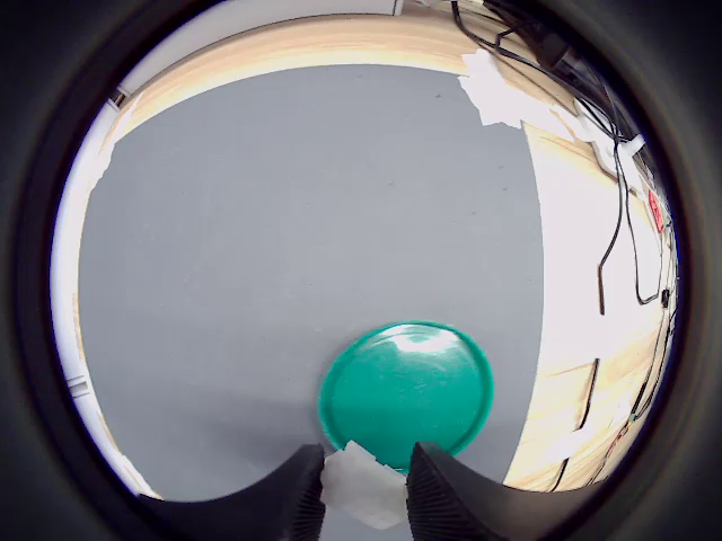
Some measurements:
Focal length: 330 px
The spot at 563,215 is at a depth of 151 millimetres.
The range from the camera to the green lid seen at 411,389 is 144 millimetres.
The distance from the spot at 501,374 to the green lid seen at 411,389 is 51 millimetres.
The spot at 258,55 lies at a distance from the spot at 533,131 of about 204 millimetres.
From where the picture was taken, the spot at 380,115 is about 152 millimetres away.
